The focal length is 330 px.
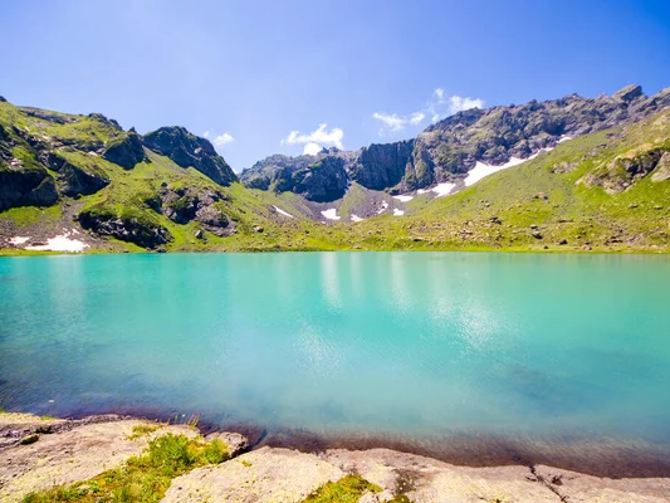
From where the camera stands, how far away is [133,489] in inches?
428

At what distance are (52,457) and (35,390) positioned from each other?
43.0 feet

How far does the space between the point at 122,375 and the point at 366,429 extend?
19.6 m

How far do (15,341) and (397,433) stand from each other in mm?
38487

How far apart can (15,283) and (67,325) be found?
49.1m

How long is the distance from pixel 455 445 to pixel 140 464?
1482 centimetres

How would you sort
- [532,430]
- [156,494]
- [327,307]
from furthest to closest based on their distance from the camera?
1. [327,307]
2. [532,430]
3. [156,494]

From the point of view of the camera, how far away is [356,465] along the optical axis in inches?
583

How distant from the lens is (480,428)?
62.5 ft

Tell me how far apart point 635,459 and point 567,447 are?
2.74 m

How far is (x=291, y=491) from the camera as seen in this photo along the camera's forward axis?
476 inches

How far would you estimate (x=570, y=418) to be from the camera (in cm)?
2009

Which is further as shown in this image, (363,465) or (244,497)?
(363,465)

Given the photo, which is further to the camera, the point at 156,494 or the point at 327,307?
the point at 327,307

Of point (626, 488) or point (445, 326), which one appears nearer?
point (626, 488)

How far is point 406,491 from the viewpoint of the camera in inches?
499

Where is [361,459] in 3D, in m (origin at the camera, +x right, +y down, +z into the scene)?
(1.24, 9.86, 15.78)

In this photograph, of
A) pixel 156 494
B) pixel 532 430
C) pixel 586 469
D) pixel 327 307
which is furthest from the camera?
pixel 327 307

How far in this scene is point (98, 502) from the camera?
33.1 ft

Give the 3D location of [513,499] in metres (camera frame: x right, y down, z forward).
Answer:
(6.58, 9.20, 12.42)

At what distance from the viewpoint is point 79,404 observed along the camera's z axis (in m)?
21.3

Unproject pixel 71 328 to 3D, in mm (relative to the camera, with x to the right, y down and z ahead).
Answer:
(-30497, 9032, 38182)

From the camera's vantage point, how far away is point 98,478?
1188 centimetres
